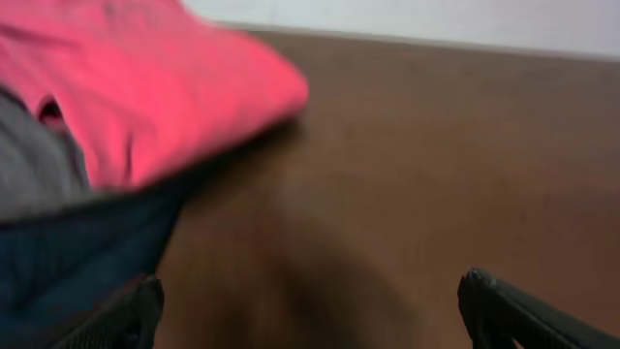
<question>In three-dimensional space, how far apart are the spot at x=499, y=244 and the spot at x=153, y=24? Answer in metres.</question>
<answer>0.339 metres</answer>
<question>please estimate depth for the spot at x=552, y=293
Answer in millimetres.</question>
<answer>241 millimetres</answer>
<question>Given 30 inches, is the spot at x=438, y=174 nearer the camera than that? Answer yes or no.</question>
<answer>yes</answer>
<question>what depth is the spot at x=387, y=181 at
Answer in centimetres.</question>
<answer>30.8 centimetres</answer>
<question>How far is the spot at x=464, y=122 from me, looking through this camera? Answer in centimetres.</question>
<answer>38.9 centimetres</answer>
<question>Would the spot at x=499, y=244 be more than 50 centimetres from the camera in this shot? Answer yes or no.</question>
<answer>no</answer>
